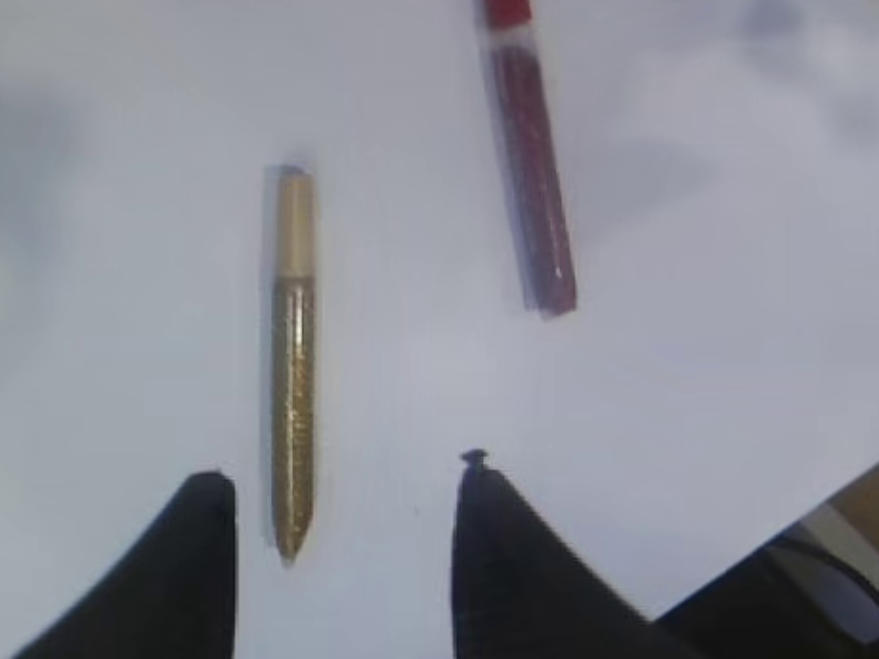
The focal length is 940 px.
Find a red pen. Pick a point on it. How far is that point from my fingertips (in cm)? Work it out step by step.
Where the fingertips would meet: pixel (347, 539), depth ~ 12.0 cm
Red pen: pixel (520, 132), depth ~ 30.4 cm
Ahead = object depth - fingertip depth = 30.4 - 12.0 = 18.4 cm
Right of the fingertips ~ 6.0 cm
Down from the fingertips ~ -8.3 cm
Distance = sqrt(ahead**2 + right**2 + down**2) = sqrt(18.4**2 + 6.0**2 + (-8.3)**2) = 21.1 cm
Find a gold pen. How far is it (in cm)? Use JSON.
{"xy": [293, 358], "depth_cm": 30.1}
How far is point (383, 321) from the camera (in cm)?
31.5
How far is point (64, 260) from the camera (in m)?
0.29
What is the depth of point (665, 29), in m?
0.32
